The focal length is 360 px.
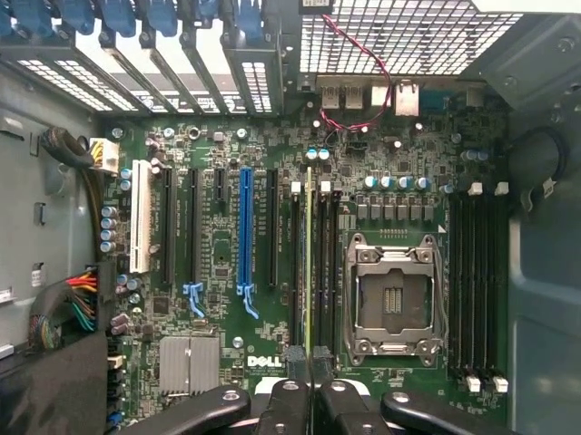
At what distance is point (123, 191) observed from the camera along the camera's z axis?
0.929 feet

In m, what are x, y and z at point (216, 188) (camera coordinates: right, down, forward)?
(-0.057, -0.026, 0.278)

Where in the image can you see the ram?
(309, 263)

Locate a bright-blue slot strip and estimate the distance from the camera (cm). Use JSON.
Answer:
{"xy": [246, 236], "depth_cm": 27.7}

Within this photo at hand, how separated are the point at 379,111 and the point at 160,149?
17.3 cm

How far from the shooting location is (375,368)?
0.279 m

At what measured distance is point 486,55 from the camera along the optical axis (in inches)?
8.58

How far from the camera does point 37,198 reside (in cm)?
22.3

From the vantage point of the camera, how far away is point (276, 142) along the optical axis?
285mm

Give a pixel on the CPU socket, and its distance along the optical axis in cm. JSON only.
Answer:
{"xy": [392, 300], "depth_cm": 27.8}

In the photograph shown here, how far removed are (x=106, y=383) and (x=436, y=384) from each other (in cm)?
25.6

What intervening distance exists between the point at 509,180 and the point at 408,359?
162 millimetres

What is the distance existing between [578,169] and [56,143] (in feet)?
1.062

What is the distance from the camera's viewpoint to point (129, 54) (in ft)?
0.617

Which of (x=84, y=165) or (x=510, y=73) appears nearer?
(x=510, y=73)

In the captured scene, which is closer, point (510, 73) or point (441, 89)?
point (510, 73)

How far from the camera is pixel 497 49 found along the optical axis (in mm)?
208

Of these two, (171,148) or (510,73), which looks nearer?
(510,73)

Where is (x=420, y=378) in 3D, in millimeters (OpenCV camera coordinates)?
(103, 124, 279)

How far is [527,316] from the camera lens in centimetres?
25.9
